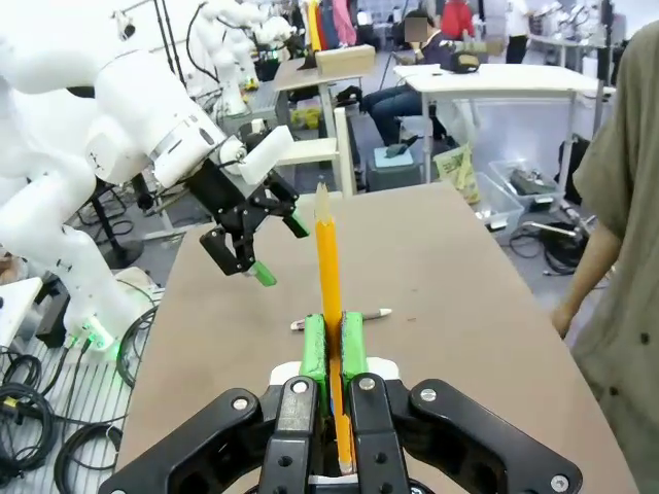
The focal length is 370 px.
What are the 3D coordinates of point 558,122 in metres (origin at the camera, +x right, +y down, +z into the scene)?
(2.220, -1.283, 3.017)

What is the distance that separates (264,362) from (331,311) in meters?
0.359

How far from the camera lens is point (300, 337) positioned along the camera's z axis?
0.501m

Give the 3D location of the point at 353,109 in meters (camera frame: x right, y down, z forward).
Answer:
(0.237, -1.494, 3.655)

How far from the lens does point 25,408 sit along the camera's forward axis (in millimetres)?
538

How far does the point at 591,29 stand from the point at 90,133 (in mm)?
3882

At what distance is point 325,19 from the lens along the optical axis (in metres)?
3.184

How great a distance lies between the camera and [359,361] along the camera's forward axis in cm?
12.4

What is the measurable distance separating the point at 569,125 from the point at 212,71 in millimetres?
2252

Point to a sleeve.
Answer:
[618,185]

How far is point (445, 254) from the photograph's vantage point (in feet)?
1.920

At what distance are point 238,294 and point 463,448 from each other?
53.3 centimetres

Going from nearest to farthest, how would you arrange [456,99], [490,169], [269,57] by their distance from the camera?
[456,99]
[490,169]
[269,57]

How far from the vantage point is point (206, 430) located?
92 mm

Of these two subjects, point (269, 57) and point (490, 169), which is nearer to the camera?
point (490, 169)

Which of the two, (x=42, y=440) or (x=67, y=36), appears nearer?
(x=67, y=36)

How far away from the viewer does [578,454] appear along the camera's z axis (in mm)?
294

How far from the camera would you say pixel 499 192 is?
203.6cm
